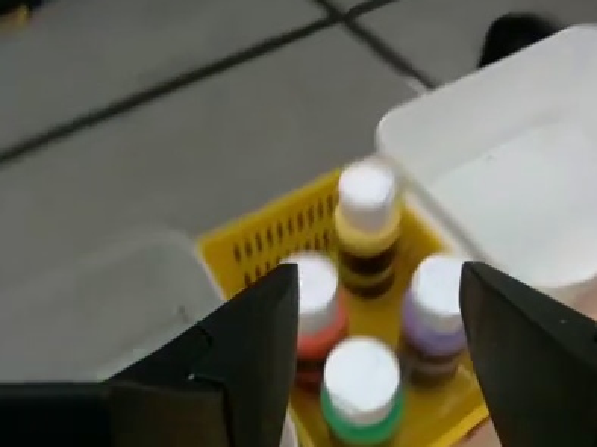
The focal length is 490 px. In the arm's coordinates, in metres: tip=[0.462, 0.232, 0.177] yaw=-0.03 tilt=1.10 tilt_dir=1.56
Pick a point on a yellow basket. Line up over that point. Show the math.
Yellow basket: at (261, 241)
Where the gripper would land: (380, 421)
Offset right in the picture ≈ -0.063 m
Offset up in the picture ≈ 0.119 m
Picture right, in the arm's axes = (cos(yaw), sin(yaw)) = (cos(-0.03), sin(-0.03)) = (1.000, -0.030)
Picture up, in the arm's axes = (-sin(yaw), cos(yaw)) = (0.030, 1.000)
Move = offset right × picture right + offset up × picture up = -0.063 × (1.000, -0.030) + 0.119 × (0.030, 1.000) = (-0.059, 0.121) m
Goal = tip + move = (0.462, 0.232) + (-0.059, 0.121) = (0.403, 0.353) m
Distance to move = √((-0.059)² + 0.121²) = 0.135 m
Already lined up (within 0.02 m)? 0.135 ≥ 0.02, so no
